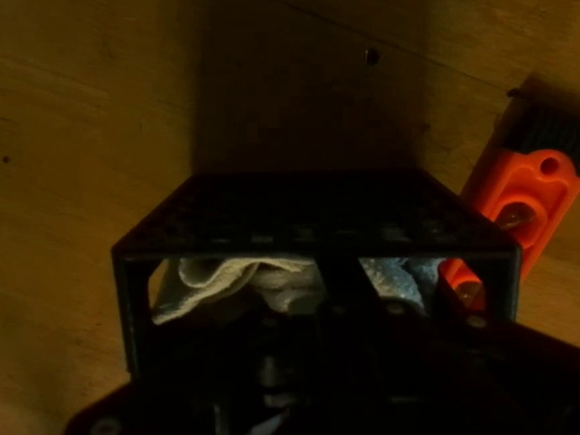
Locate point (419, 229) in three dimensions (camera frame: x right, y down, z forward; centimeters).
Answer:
(4.6, 0.4, 18.0)

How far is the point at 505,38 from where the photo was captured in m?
0.265

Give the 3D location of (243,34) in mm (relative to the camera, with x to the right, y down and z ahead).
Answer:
(-26, -99, 265)

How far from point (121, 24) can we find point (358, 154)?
15.1 cm

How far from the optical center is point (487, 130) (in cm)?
27.8

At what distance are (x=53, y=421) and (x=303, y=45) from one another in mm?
312

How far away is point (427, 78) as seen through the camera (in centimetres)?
27.1

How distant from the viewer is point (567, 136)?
263 millimetres

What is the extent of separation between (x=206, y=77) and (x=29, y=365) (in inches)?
9.30

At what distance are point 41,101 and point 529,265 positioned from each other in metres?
0.293

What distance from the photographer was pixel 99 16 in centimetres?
26.3

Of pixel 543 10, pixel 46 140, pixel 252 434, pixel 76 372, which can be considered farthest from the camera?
pixel 76 372

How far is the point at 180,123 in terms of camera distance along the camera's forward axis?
279 millimetres

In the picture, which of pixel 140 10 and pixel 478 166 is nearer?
pixel 140 10

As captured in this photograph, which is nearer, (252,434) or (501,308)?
(252,434)

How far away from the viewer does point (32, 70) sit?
0.891 ft

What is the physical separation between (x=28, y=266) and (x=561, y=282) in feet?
1.089

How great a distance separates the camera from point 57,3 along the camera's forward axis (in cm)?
26.1

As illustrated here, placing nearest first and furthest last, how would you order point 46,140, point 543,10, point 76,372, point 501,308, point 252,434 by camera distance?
1. point 252,434
2. point 501,308
3. point 543,10
4. point 46,140
5. point 76,372

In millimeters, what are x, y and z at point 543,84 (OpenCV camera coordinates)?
(133, -70, 271)

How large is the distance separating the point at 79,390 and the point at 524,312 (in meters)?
0.300

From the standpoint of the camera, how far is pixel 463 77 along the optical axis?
0.270 meters
